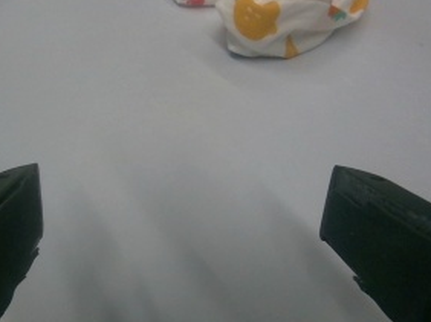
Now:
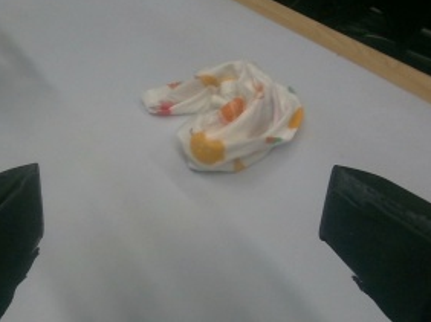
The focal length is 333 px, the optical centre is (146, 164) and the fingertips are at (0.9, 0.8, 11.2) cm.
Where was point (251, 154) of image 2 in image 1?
[308, 34]
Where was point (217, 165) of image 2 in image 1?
[267, 42]
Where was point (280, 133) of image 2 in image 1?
[343, 11]
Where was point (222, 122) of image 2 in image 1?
out of view
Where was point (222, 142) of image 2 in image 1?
[276, 2]
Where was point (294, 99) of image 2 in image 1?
out of view
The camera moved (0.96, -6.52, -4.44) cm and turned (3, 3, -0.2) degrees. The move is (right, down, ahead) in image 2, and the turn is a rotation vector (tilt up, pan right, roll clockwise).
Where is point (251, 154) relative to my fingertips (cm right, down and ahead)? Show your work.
Match in image 1: (308, 34)
Lens distortion: small
Without the rotation = (308, 34) rotated by (-3, -3, 0.2) degrees = (285, 57)
Parallax in y = 57 - 154 = -97 px
Pixels from centre = 57 - 164 = -107 px
Depth = (focal length * move down - pixels from centre * move ahead) / parallax = (333 * (-6.52) - (-107) * (-4.44)) / (-97) = (-2171.16 - 475.08) / (-97) = -2646.24 / (-97) = 27.3 cm
Right of the camera = (x - centre x) * depth / focal length = (251 - 146) * 27.3 / 333 = 8.6 cm
Down from the camera = (y - centre y) * depth / focal length = (154 - 164) * 27.3 / 333 = -0.8 cm
From the fingertips = (right, down, depth) - fingertips = (8.6, -0.8, 27.3) - (0.9, 0.8, 11.2) = (7.7, -1.6, 16.1) cm
Between the fingers? no
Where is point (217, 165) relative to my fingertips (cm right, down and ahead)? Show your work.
Match in image 1: (267, 42)
Lens distortion: small
Without the rotation = (267, 42) rotated by (-3, -3, 0.2) degrees = (246, 64)
Parallax in y = 64 - 165 = -101 px
Pixels from centre = 64 - 164 = -100 px
Depth = (focal length * move down - pixels from centre * move ahead) / parallax = (333 * (-6.52) - (-100) * (-4.44)) / (-101) = (-2171.16 - 444) / (-101) = -2615.16 / (-101) = 25.9 cm
Right of the camera = (x - centre x) * depth / focal length = (217 - 146) * 25.9 / 333 = 5.5 cm
Down from the camera = (y - centre y) * depth / focal length = (165 - 164) * 25.9 / 333 = 0.1 cm
From the fingertips = (right, down, depth) - fingertips = (5.5, 0.1, 25.9) - (0.9, 0.8, 11.2) = (4.6, -0.7, 14.7) cm
Between the fingers? no
